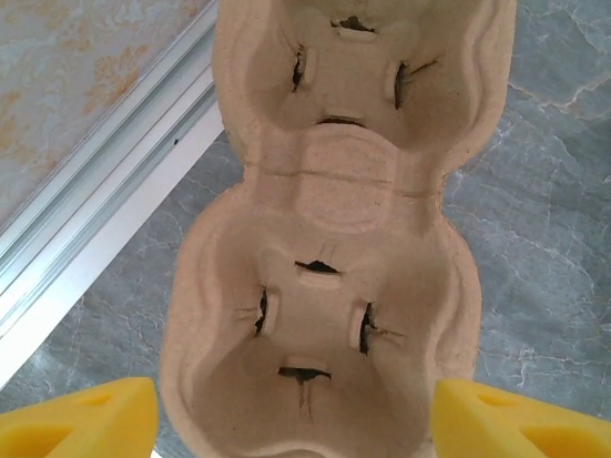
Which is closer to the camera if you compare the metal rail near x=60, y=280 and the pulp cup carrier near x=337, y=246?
The pulp cup carrier

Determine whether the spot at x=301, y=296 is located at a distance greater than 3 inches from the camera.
Yep

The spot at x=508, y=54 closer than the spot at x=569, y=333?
Yep

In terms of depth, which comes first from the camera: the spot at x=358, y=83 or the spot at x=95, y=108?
The spot at x=358, y=83

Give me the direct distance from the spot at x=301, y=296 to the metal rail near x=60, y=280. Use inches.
6.1 inches

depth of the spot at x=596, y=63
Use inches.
10.6 inches

